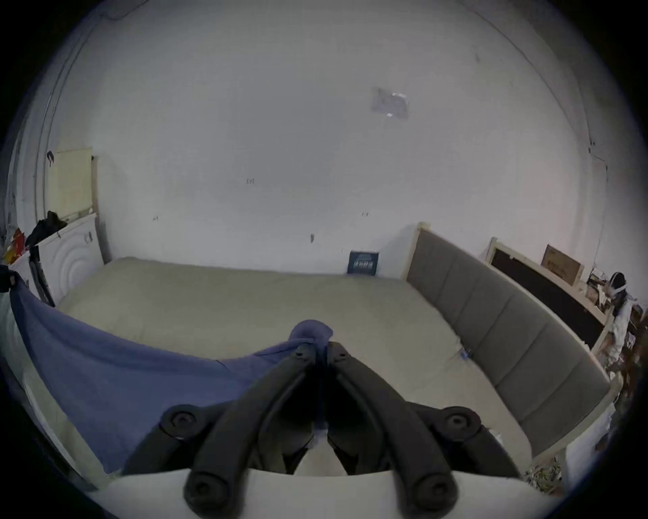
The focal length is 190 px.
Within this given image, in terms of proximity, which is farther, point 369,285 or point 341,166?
point 369,285

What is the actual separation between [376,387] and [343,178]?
38.36 inches

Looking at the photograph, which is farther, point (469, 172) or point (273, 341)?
point (469, 172)

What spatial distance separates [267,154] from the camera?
0.829 metres

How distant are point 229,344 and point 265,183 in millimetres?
744

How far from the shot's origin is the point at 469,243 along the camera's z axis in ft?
3.775

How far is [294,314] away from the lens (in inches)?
28.07

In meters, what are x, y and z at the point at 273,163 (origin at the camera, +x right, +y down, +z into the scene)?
(-0.247, -0.474, 0.851)

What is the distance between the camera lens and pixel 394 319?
71.8 centimetres

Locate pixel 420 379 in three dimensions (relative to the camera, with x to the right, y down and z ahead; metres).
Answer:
(0.287, 0.355, 0.454)

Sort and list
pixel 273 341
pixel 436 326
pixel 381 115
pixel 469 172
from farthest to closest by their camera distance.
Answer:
1. pixel 469 172
2. pixel 381 115
3. pixel 436 326
4. pixel 273 341

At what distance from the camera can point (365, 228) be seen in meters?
1.038

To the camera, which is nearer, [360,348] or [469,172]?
[360,348]

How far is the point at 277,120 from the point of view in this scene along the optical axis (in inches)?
29.95

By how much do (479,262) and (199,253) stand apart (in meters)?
1.387

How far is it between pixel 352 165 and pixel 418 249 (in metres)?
0.575

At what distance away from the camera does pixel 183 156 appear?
75.7cm

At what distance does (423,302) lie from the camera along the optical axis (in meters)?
0.809

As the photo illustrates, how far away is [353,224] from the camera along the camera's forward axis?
102.0 centimetres

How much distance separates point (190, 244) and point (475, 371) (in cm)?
146.2

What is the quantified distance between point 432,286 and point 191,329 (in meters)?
1.020

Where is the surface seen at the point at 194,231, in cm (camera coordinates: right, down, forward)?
(-73.7, -16.2, 93.1)

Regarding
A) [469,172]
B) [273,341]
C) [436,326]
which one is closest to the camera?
[273,341]
